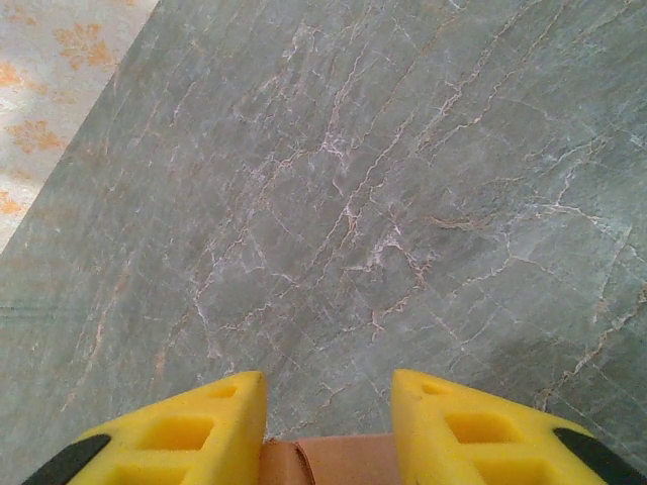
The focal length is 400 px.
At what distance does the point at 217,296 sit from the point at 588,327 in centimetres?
21.1

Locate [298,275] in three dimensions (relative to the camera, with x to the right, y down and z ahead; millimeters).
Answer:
(-16, 21, 225)

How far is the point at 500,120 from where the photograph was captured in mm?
167

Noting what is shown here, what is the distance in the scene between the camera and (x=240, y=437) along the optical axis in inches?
2.64

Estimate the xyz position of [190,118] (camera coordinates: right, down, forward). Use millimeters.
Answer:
(-113, -100, 326)

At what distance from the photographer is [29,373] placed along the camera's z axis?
0.47 meters

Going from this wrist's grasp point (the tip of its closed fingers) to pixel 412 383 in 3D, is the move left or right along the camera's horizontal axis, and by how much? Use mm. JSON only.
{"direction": "right", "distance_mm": 17}

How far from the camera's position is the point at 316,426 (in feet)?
0.66

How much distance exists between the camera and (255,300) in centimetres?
24.4

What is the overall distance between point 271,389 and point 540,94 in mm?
198

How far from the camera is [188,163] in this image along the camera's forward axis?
1.040ft

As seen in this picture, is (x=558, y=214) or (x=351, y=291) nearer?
(x=558, y=214)

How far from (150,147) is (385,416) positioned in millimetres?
313

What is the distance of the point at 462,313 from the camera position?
0.17 m

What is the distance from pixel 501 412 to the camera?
70 mm

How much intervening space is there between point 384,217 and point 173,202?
0.658 ft

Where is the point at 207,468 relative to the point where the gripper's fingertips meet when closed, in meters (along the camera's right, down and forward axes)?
(-0.017, -0.003, -0.038)

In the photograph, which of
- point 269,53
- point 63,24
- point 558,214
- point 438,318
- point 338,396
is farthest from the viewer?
point 63,24

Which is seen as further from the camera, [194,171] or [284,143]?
[194,171]

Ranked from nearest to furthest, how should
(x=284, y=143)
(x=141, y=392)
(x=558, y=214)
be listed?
(x=558, y=214), (x=284, y=143), (x=141, y=392)

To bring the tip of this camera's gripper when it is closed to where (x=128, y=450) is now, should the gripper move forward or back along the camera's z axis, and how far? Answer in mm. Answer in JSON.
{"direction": "back", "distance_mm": 33}

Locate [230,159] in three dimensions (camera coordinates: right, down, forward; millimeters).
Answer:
(-69, -57, 282)

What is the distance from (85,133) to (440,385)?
20.83 inches

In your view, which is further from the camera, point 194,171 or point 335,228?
point 194,171

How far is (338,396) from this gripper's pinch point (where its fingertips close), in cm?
11.2

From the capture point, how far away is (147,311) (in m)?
0.32
